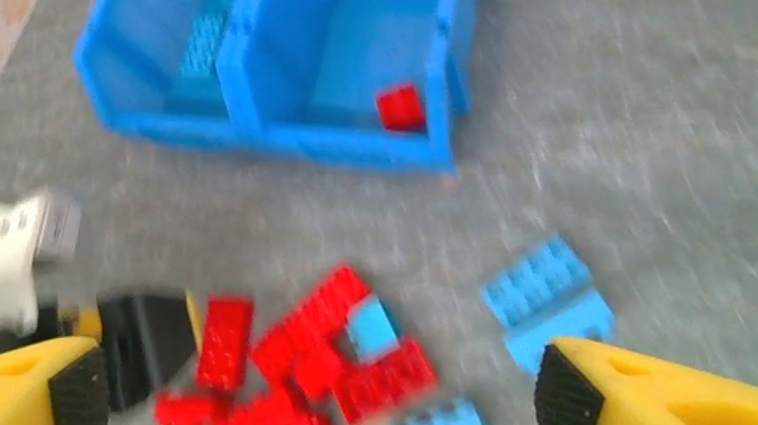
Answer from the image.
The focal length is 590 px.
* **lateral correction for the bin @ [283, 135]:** left
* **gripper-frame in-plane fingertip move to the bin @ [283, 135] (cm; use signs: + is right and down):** -3, 11
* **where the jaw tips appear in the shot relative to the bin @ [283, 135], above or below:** below
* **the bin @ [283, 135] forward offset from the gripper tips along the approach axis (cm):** 33
